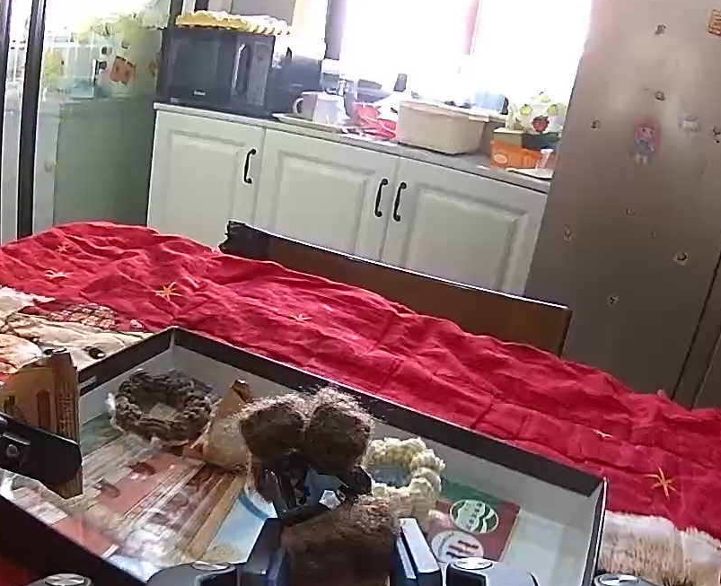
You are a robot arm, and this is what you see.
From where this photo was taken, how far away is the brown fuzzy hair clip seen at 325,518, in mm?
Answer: Roughly 128 millimetres
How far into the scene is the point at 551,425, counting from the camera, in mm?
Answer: Roughly 507 millimetres
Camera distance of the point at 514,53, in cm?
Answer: Roughly 210.8 centimetres
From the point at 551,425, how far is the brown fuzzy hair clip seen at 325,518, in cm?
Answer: Roughly 41.5 centimetres
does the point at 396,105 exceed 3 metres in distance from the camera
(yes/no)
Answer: No
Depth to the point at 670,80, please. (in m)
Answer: Roughly 1.216 metres
